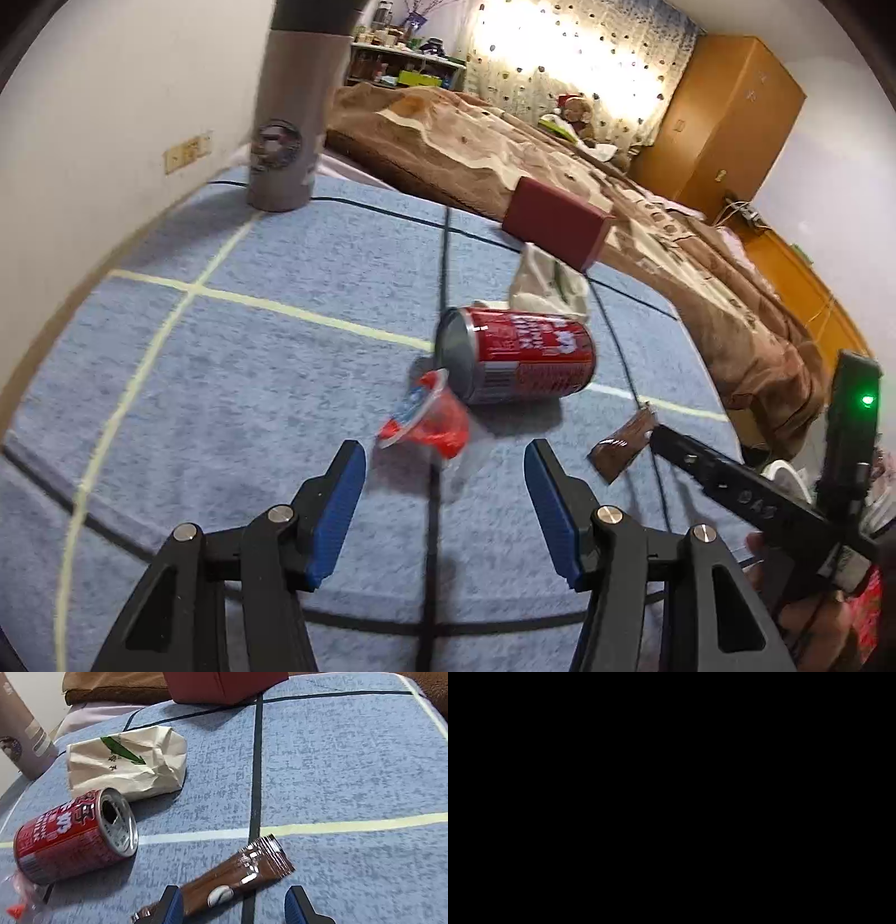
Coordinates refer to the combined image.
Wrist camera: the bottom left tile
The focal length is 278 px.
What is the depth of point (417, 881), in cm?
11.5
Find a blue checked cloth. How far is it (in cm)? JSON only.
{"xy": [350, 761], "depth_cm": 17.5}
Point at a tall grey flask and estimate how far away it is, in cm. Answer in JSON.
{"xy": [6, 716], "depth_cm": 24.6}
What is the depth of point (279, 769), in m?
0.190
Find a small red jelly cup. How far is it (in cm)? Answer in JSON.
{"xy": [20, 908], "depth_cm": 15.0}
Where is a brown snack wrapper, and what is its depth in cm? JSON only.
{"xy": [233, 882], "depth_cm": 14.0}
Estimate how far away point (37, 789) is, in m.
0.296
